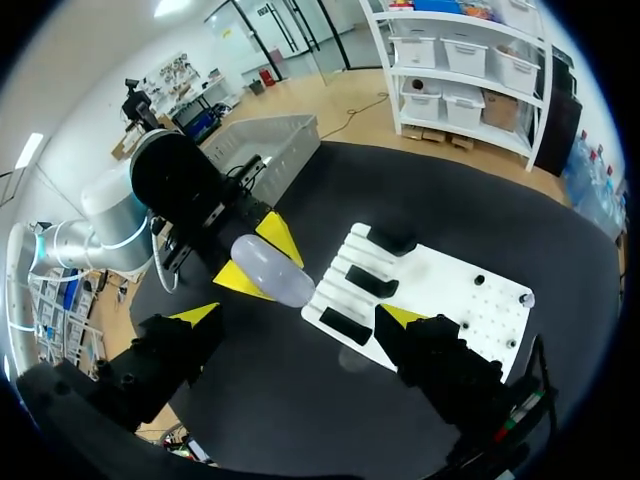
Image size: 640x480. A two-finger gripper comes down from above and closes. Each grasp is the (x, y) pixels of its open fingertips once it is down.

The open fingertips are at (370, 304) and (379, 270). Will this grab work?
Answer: Yes

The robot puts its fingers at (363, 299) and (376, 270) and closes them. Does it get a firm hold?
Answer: Yes

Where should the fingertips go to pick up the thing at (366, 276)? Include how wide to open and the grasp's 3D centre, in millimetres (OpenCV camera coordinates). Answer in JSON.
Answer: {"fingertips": [[364, 301], [379, 271]], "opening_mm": 42, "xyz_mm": [80, 65, 245]}

